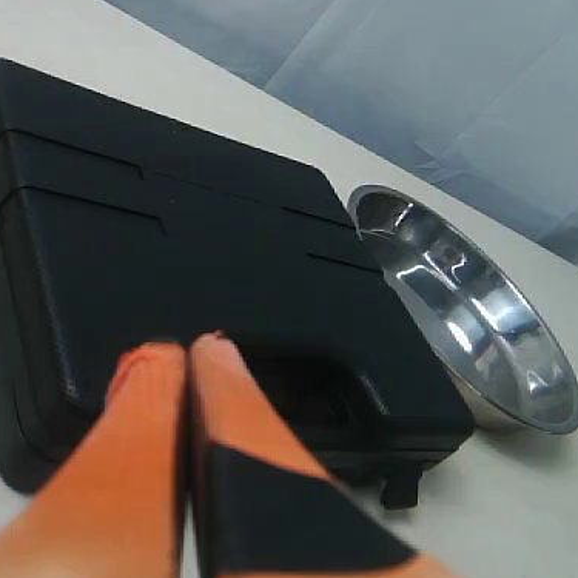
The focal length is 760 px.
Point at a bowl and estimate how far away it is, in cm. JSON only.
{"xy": [473, 305], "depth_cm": 67.5}
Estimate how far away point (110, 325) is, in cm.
30.2
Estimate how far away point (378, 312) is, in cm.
44.2
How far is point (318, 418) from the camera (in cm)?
37.8
